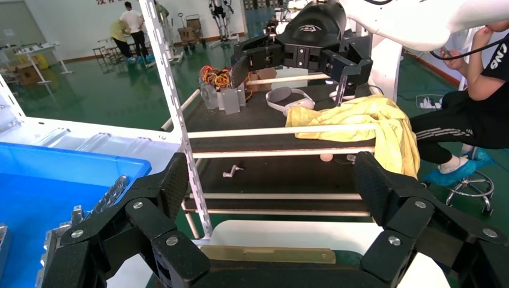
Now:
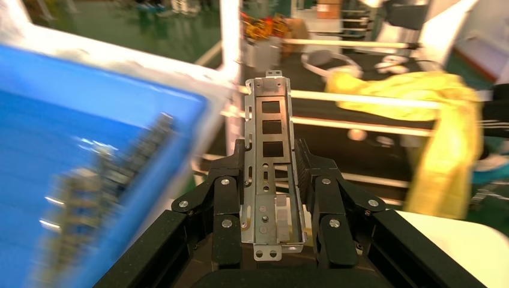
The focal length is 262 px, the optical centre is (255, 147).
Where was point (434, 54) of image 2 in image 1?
[387, 74]
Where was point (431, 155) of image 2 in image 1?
hidden
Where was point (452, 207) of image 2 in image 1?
hidden
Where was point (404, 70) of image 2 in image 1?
[351, 96]
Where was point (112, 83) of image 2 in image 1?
[82, 159]
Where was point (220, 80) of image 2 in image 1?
[172, 139]
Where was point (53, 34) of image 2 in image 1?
[43, 120]
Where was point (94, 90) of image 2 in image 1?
[71, 165]
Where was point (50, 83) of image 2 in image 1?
[40, 163]
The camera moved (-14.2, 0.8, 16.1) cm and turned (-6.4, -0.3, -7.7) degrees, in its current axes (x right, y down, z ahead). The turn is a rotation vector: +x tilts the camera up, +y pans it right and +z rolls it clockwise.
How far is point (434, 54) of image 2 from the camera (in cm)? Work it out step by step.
Match in image 1: (387, 74)
Lens distortion: small
Without the rotation = (387, 74) rotated by (6.4, 0.3, 7.7) degrees = (404, 61)
Disparity in x = 404 - 434 = -30 px
Pixels from centre = 404 - 255 = 149 px
Depth = (focal length * move right - pixels from centre * move ahead) / disparity = (262 * (-14.2) - 149 * 16.1) / (-30) = (-3720.4 - 2398.9) / (-30) = -6119.3 / (-30) = 204.0 cm
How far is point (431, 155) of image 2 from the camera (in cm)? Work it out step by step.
Match in image 1: hidden, so can't triangulate
Depth: about 103.4 cm
